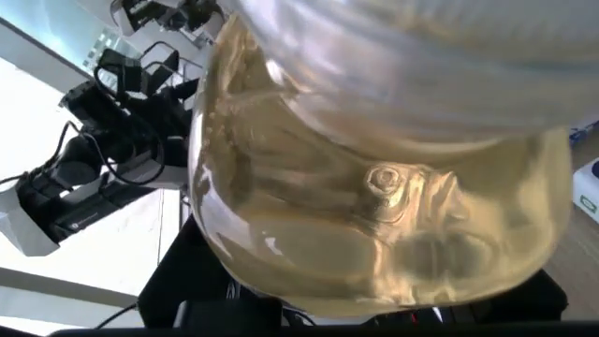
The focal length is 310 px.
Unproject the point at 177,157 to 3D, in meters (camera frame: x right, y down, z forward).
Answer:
(-0.231, -0.018, 0.582)

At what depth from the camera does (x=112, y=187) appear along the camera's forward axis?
613mm

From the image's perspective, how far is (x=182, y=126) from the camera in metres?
0.582

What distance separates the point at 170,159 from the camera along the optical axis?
1.897 feet

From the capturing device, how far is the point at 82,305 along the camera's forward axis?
2003mm

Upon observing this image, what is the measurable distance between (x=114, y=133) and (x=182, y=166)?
0.130 m

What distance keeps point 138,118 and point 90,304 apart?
2.078 m

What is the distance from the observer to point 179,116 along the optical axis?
23.01 inches

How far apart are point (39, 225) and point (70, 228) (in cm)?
5.4

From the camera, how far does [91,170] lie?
0.567 meters

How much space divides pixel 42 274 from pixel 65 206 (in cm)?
177.6

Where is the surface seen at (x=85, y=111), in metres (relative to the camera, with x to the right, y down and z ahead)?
(-0.361, -0.094, 0.514)

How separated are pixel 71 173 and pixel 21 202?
0.137m

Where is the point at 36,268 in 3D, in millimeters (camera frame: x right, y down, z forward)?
(-1618, 623, 1866)

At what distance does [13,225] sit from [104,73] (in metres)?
0.371

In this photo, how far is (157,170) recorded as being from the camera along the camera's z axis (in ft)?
1.907

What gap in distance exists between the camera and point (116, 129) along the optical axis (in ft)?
1.800

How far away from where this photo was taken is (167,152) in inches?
22.58
